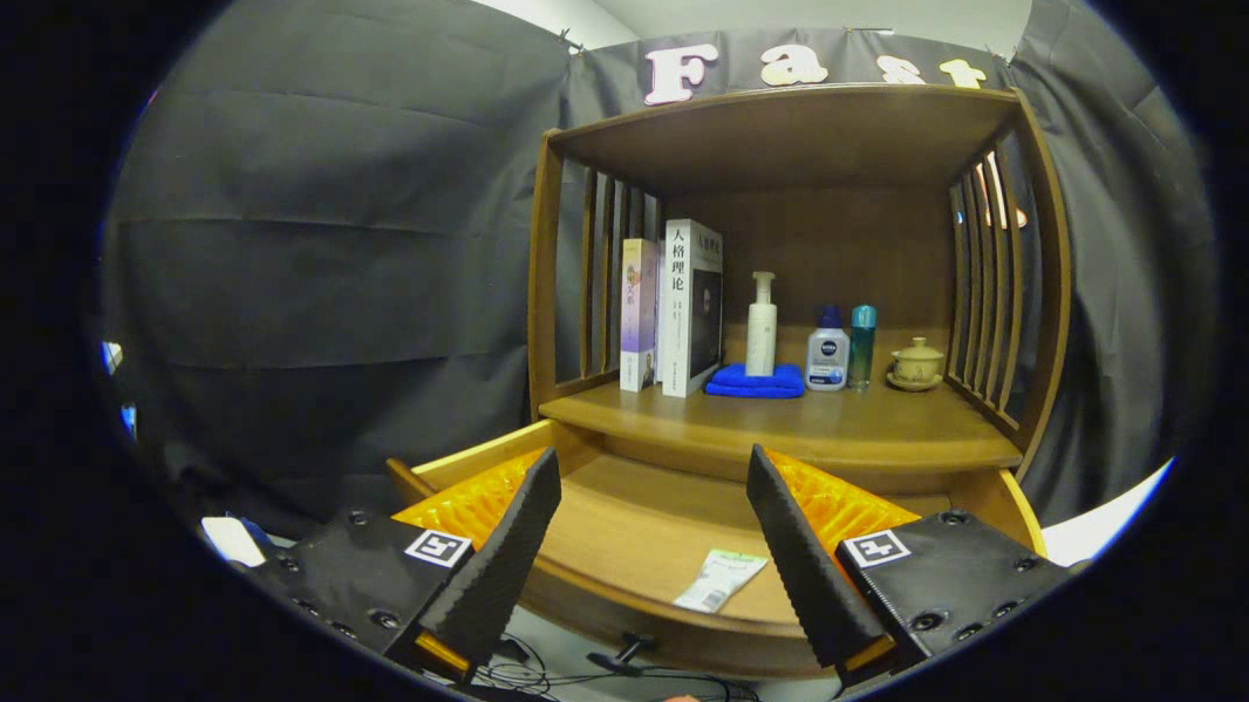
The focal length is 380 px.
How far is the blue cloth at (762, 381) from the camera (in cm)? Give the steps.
True size: about 12.8 cm
Opposite edges: (710, 380), (803, 382)
Apparent size = sqrt((803 - 710)^2 + (382 - 380)^2) = 93 px
Distance from the camera = focal length * true size / apparent size = 380 * 12.8 / 93 = 52.3 cm
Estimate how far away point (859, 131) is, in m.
0.37
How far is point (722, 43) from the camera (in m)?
1.22
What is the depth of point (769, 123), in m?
0.38
